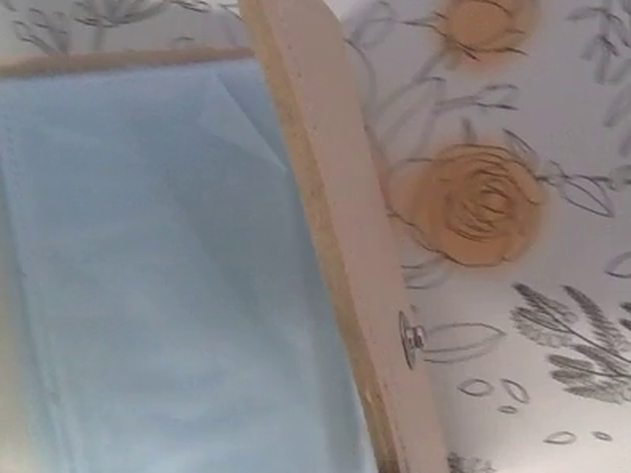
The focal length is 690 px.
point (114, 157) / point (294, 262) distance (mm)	43
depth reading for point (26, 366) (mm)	148
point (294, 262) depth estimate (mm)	142
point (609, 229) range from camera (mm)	137
